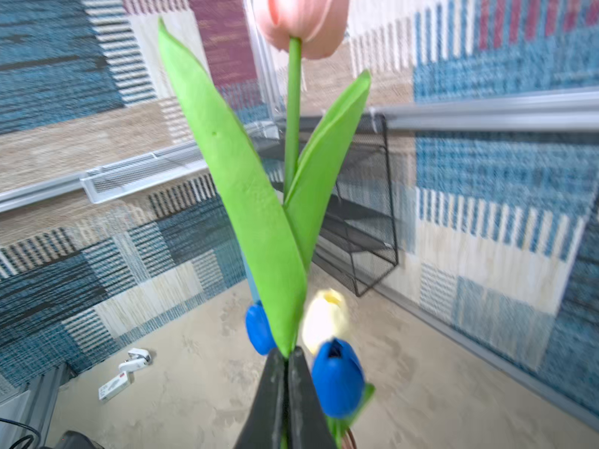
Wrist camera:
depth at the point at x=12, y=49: 43.3 cm.
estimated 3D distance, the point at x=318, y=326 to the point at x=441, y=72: 37.9 cm.
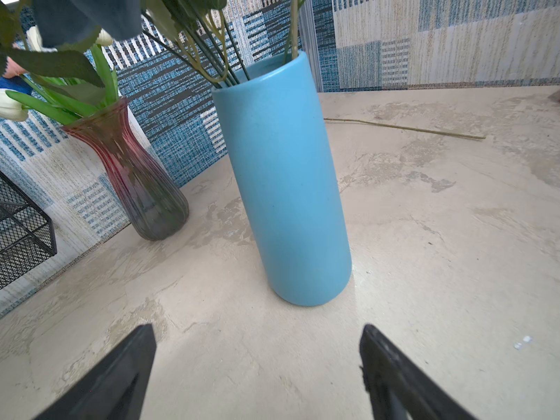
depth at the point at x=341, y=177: 41.5 cm.
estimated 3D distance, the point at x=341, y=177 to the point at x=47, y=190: 54.5 cm.
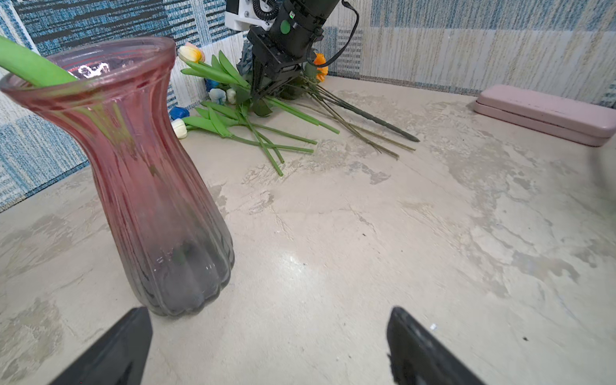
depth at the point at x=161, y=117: 16.4 cm.
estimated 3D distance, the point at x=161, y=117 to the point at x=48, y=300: 26.1 cm.
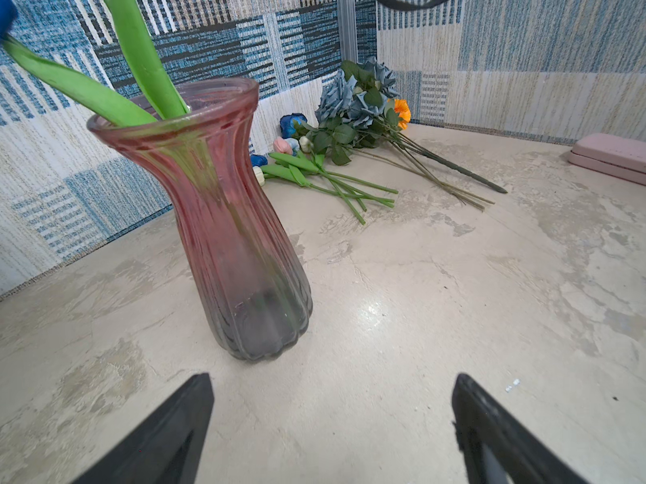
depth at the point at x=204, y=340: 30.0 cm.
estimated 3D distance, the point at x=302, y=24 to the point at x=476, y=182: 53.5 cm.
